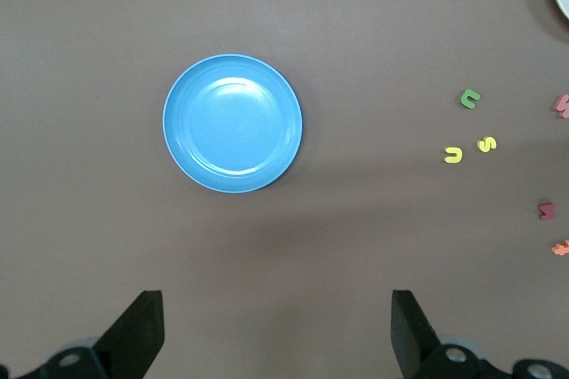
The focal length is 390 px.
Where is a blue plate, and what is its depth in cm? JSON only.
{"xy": [232, 123], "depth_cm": 56.6}
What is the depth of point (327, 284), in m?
0.61
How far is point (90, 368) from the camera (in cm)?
10.0
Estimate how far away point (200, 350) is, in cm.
63.5
